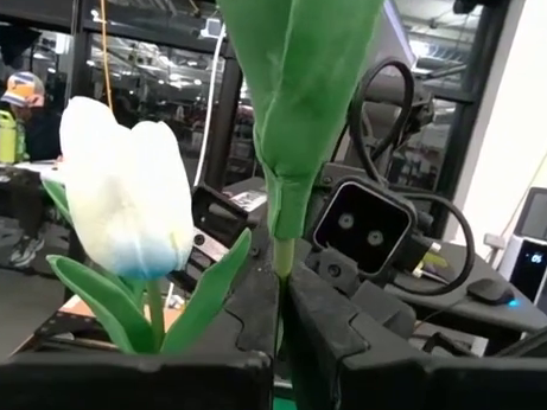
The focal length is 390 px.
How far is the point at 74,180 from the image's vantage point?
0.315ft

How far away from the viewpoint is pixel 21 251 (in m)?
2.28

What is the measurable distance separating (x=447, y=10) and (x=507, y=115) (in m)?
0.99

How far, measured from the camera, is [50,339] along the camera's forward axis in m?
0.48

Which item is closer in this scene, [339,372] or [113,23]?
[339,372]

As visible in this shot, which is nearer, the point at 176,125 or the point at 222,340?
the point at 222,340

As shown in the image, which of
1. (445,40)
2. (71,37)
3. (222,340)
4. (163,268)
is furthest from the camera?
(445,40)

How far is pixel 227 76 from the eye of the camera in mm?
845

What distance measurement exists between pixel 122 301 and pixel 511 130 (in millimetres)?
3576

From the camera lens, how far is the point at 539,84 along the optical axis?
3.03 metres

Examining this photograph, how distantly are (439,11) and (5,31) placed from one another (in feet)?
11.20

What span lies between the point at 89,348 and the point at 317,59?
1.713 ft

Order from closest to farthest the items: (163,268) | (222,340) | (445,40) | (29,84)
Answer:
1. (222,340)
2. (163,268)
3. (29,84)
4. (445,40)

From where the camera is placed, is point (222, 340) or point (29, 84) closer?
point (222, 340)

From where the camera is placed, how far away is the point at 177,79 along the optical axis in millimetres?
3139

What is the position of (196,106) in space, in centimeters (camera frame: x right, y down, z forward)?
(-65.8, -83.5, 321.1)

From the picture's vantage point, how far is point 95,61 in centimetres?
290.7

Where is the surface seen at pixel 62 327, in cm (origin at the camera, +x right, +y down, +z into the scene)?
(-29.1, 16.9, 50.5)

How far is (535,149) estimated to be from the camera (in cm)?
313.6

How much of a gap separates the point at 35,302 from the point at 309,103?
2383 mm

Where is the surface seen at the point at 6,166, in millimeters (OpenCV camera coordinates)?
(-1282, -185, 1745)

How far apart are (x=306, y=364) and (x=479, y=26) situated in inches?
153.89

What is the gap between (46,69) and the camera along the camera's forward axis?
2835 mm
